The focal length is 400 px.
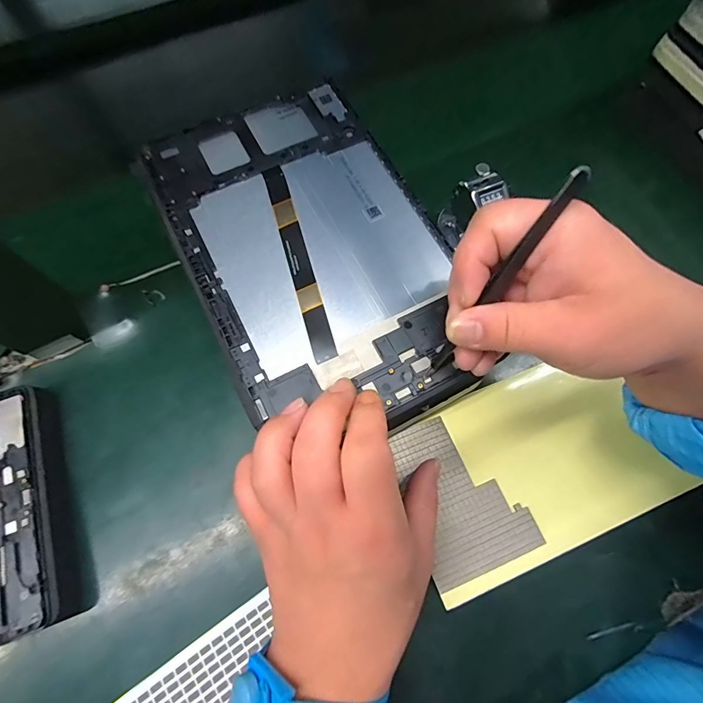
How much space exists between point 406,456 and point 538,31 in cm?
78.7

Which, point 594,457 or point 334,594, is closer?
point 334,594

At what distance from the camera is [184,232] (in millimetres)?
256

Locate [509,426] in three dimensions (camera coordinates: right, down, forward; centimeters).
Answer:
(11.6, 5.5, 29.5)

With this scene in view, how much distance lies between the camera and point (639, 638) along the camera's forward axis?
25.1 cm

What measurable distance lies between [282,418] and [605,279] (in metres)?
0.16

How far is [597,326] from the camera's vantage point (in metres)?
0.17

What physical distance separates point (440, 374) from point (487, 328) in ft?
0.16

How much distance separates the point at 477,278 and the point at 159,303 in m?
0.26

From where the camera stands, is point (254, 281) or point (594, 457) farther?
point (594, 457)

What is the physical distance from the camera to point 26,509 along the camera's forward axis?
0.25 metres

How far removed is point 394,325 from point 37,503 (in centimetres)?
25.0

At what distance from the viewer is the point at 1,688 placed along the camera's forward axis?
0.24 metres

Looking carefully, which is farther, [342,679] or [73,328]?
[73,328]

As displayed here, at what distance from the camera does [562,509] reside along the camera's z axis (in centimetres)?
27.4

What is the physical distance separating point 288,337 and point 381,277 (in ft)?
0.22

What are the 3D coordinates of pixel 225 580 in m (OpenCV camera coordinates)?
(-0.081, 0.146, 0.257)

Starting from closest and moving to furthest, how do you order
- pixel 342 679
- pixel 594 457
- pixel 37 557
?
1. pixel 342 679
2. pixel 37 557
3. pixel 594 457

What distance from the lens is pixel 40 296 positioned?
0.879 feet

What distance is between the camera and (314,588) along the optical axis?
18.5 cm

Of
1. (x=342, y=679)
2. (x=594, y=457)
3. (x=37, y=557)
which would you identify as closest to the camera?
(x=342, y=679)

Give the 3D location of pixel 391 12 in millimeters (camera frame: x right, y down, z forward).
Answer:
(79, -665, 788)

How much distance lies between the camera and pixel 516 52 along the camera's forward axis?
71.9cm
